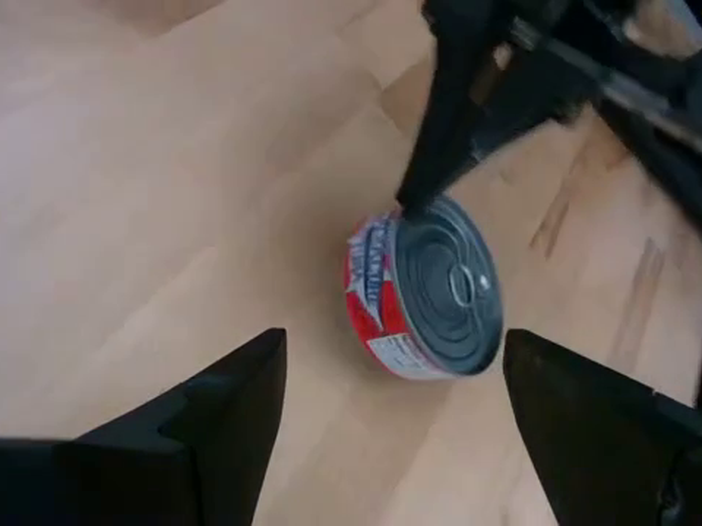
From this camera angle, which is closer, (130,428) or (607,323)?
(130,428)

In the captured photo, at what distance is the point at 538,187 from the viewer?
35.3 cm

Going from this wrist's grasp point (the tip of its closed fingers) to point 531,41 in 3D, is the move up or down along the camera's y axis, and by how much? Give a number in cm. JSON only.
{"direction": "up", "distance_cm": 10.1}

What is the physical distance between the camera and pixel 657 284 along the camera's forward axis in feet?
1.305

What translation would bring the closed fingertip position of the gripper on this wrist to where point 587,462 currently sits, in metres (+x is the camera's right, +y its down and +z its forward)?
(0.026, 0.008, -0.042)

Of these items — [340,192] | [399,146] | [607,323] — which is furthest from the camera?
[607,323]

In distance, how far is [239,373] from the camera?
7.8 centimetres

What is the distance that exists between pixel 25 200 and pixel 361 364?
15.9 centimetres

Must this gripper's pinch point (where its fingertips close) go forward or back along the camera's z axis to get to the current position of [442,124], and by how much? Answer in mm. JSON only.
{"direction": "forward", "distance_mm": 82}

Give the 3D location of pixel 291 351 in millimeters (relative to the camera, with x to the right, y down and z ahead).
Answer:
(-27, 40, 215)

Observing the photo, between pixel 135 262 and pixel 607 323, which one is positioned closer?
pixel 135 262

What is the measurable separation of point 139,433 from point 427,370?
150mm

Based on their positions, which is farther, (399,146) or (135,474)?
(399,146)

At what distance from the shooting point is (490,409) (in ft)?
0.867

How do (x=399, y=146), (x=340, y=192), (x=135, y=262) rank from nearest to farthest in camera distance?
(x=135, y=262) → (x=340, y=192) → (x=399, y=146)

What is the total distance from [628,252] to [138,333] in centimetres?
37.5

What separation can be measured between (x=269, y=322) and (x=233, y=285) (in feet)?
0.076

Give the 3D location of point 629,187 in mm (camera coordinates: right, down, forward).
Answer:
(247, -67, 423)

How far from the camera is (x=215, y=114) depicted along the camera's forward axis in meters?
0.230

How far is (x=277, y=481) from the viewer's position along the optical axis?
195 millimetres

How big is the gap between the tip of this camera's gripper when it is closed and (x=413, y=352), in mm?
84

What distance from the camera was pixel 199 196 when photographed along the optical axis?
213mm

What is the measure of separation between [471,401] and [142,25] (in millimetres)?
254

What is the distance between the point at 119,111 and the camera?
0.206m

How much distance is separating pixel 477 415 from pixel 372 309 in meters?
0.110

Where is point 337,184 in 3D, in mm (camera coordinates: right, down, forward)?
(-8, -42, 255)

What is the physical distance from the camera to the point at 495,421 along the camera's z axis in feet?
0.863
